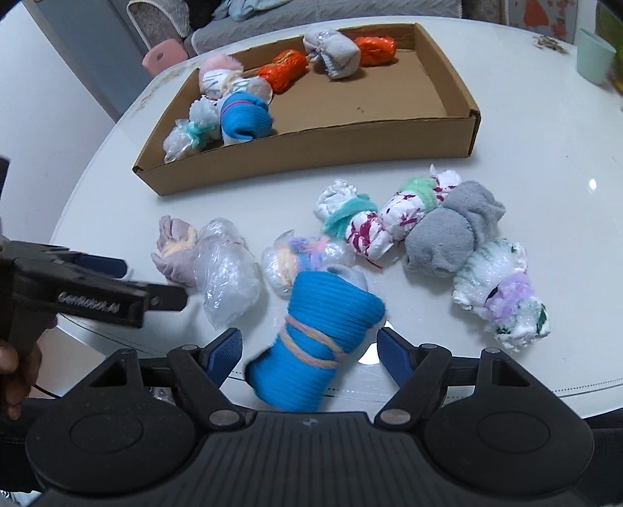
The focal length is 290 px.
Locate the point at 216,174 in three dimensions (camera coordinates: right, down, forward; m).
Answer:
(-0.088, -0.084, 0.244)

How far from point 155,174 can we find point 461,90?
0.28m

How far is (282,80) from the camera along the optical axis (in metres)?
0.29

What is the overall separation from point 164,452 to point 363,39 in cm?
38.6

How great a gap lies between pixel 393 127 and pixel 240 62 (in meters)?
0.29

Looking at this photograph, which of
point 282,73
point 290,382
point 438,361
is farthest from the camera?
point 282,73

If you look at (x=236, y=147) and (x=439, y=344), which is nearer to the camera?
(x=439, y=344)

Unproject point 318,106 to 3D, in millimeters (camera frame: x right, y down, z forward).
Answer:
(6, -167, 270)

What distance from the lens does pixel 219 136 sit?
0.28m

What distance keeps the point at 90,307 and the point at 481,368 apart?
18.6 cm

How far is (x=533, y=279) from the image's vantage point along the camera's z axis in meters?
0.15

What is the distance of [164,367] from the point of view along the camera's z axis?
0.08 metres

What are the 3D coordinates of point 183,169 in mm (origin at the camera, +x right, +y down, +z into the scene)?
(-118, -88, 235)

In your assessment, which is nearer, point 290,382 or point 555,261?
point 290,382

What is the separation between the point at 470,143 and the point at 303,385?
0.21 m

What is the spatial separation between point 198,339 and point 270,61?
367 millimetres

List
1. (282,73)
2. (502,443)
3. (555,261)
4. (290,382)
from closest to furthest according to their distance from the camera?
(502,443), (290,382), (555,261), (282,73)

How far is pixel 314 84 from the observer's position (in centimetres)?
29.2

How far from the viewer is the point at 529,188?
0.573ft

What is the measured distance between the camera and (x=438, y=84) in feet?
0.76

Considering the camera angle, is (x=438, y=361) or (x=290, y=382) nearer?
(x=438, y=361)

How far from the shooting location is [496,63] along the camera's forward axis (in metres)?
0.25

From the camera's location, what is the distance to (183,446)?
1.72 inches
